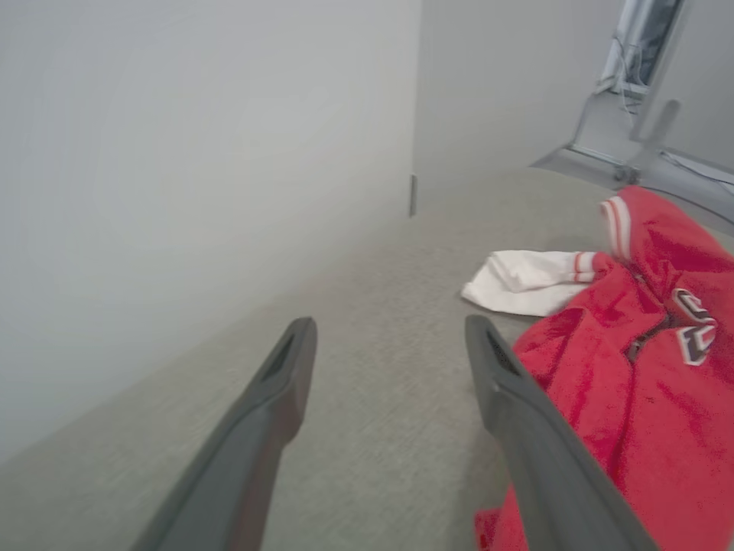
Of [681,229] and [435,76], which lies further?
[435,76]

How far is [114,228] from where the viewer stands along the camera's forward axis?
0.389 meters

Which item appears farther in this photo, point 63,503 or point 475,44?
point 475,44

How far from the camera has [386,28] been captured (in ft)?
1.711

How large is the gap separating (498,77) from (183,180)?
2.117 feet

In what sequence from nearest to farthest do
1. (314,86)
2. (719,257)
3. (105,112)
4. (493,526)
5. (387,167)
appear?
(493,526) < (719,257) < (105,112) < (314,86) < (387,167)

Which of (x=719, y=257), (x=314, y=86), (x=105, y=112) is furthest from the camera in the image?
(x=314, y=86)

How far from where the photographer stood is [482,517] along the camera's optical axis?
18.7 centimetres

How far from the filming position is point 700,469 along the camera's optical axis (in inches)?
6.77

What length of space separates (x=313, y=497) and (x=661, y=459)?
19.0cm

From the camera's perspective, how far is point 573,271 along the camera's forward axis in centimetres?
31.5

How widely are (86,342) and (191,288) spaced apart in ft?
0.399

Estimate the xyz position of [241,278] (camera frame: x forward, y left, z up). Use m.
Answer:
(0.530, 0.171, -0.005)

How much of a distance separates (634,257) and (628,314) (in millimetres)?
59

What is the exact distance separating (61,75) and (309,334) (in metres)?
0.357

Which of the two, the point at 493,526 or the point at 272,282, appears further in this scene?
the point at 272,282

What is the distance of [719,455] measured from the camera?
0.573ft

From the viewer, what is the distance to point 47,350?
0.389 metres

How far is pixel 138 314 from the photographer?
17.52 inches

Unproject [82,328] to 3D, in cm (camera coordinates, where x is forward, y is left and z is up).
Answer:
(40.6, 30.0, -5.6)

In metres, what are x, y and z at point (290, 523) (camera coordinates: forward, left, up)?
(0.198, 0.041, -0.135)

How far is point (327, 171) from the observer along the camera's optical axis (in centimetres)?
55.9

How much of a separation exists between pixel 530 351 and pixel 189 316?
424 mm
